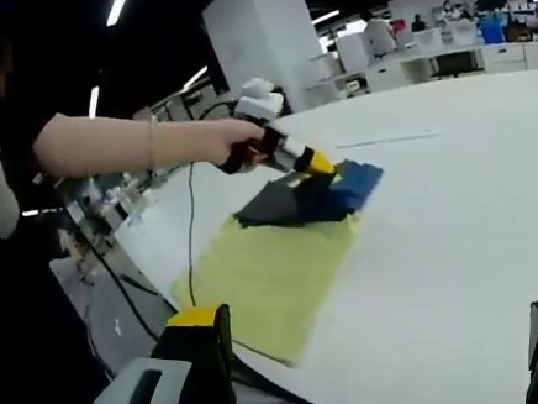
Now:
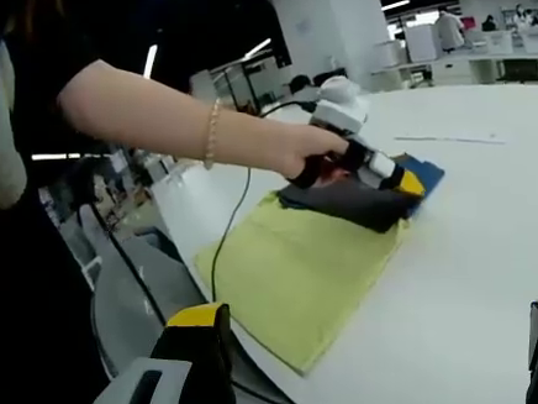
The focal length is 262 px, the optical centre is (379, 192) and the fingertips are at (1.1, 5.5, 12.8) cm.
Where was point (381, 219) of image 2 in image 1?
[332, 221]
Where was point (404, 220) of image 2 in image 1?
[352, 219]
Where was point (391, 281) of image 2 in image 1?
[350, 272]
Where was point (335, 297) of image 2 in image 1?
[305, 295]
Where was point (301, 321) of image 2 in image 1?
[279, 320]
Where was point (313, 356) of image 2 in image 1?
[297, 348]
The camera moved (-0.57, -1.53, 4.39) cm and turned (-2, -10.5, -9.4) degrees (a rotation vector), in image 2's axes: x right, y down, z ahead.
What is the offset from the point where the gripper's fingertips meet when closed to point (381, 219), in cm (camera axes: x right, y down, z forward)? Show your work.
Same point in image 1: (332, 221)
Lens distortion: small
Corrected for the turn = (332, 221) rotated by (2, 10.5, 9.4) degrees = (377, 207)
Disparity in y = 207 - 219 = -12 px
Pixels from centre = 207 - 192 = 15 px
Depth = (focal length · move down - pixels from centre · move ahead) / disparity = (262 · (-1.53) - 15 · 4.39) / (-12) = (-400.86 - 65.85) / (-12) = -466.71 / (-12) = 38.9 cm
Right of the camera = (x - centre x) · depth / focal length = (381 - 379) · 38.9 / 262 = 0.3 cm
Down from the camera = (y - centre y) · depth / focal length = (219 - 192) · 38.9 / 262 = 4.0 cm
From the fingertips = (right, down, depth) - fingertips = (0.3, 4.0, 38.9) - (1.1, 5.5, 12.8) = (-0.8, -1.5, 26.1) cm
Between the fingers? no
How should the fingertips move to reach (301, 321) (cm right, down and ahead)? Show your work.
Same point in image 1: (279, 320)
Lens distortion: large, but it has little effect on this depth
Corrected for the turn = (279, 320) rotated by (2, 10.5, 9.4) degrees = (315, 289)
Disparity in y = 289 - 321 = -32 px
Pixels from centre = 289 - 192 = 97 px
Depth = (focal length · move down - pixels from centre · move ahead) / disparity = (262 · (-1.53) - 97 · 4.39) / (-32) = (-400.86 - 425.83) / (-32) = -826.69 / (-32) = 25.8 cm
Right of the camera ≈ -8.7 cm
Down from the camera ≈ 14.5 cm
From the fingertips = (right, down, depth) - fingertips = (-8.7, 14.5, 25.8) - (1.1, 5.5, 12.8) = (-9.8, 9.0, 13.0) cm
Between the fingers? no
